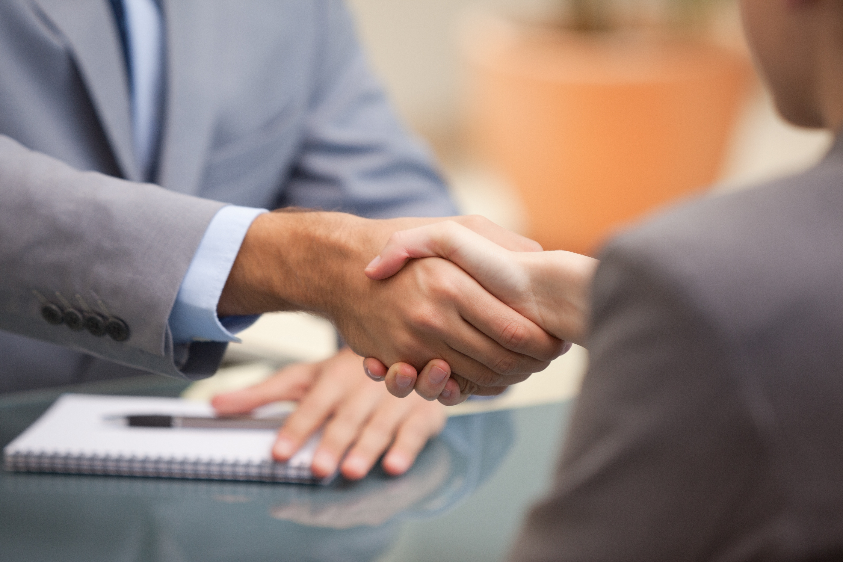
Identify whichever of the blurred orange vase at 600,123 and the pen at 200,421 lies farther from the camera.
The blurred orange vase.
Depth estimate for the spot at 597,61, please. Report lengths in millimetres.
1875 millimetres.
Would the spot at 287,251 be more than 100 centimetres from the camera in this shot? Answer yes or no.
No.
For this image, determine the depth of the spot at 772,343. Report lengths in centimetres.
48.5 centimetres.
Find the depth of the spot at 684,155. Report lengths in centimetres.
190.7 centimetres.
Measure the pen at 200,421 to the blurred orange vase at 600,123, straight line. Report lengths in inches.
46.7 inches.
